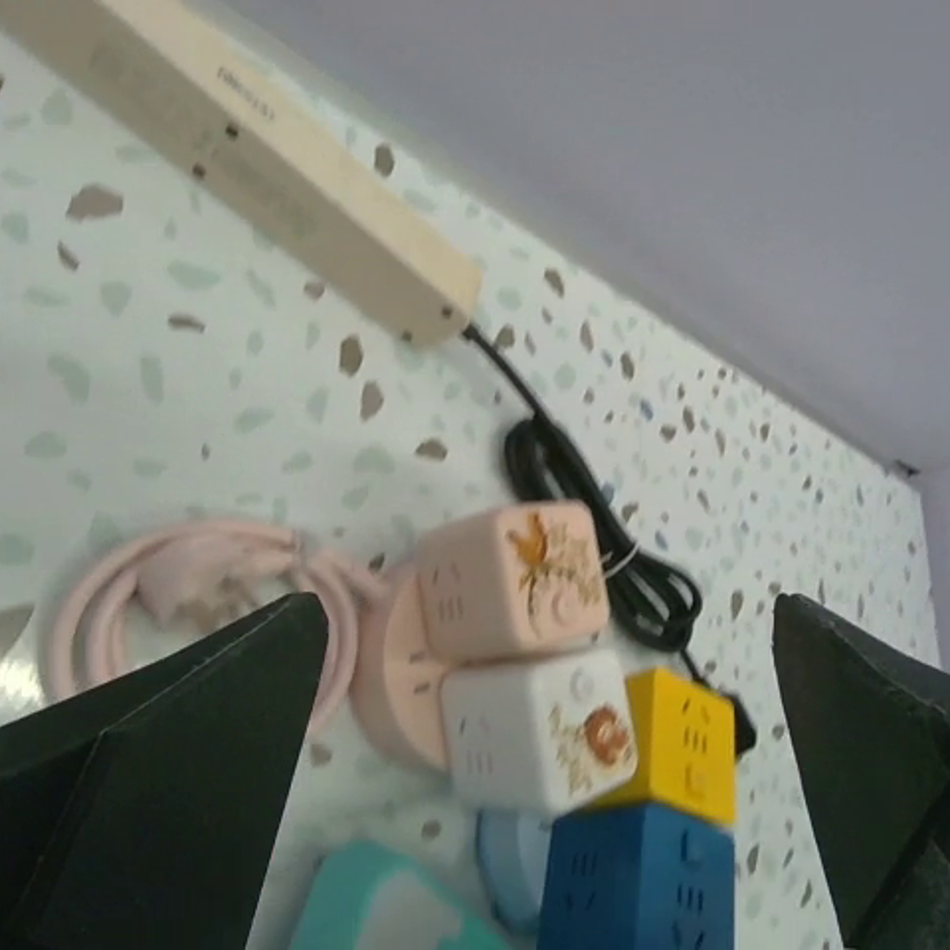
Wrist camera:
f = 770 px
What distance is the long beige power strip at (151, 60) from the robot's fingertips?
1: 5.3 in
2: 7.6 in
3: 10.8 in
3: 10.8 in
